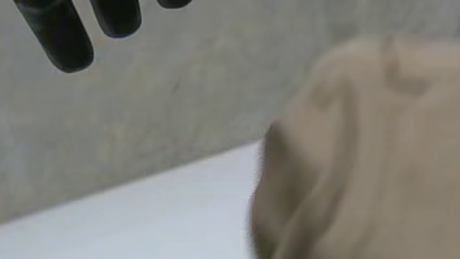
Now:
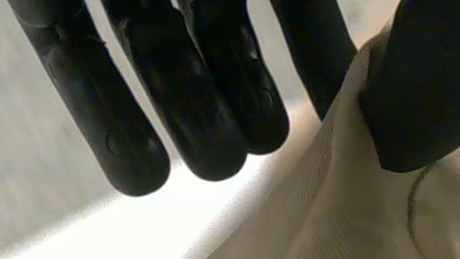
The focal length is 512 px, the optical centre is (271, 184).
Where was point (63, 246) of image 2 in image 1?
[158, 197]
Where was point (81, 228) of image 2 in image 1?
[175, 183]
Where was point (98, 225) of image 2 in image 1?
[193, 184]
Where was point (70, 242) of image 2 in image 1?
[166, 194]
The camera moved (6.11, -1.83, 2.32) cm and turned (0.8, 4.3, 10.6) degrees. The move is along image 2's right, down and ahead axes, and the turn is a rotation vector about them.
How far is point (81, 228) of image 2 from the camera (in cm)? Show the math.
Same point in image 1: (175, 183)
Lens distortion: small
Corrected for the turn = (175, 183) rotated by (-0.8, -4.3, -10.6) degrees = (137, 212)
Shift in x = 137 - 81 = 56 px
Pixels from centre = 137 - 271 = -134 px
Depth = (focal length * move right - pixels from centre * move ahead) / shift = (512 * 6.11 - (-134) * 2.32) / 56 = (3128.32 - (-310.88)) / 56 = 3439.2 / 56 = 61.4 cm
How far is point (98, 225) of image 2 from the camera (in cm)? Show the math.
Same point in image 1: (193, 184)
Lens distortion: small
Corrected for the turn = (193, 184) rotated by (-0.8, -4.3, -10.6) degrees = (155, 209)
Shift in x = 155 - 98 = 57 px
Pixels from centre = 155 - 271 = -116 px
Depth = (focal length * move right - pixels from centre * move ahead) / shift = (512 * 6.11 - (-116) * 2.32) / 57 = (3128.32 - (-269.12)) / 57 = 3397.44 / 57 = 59.6 cm
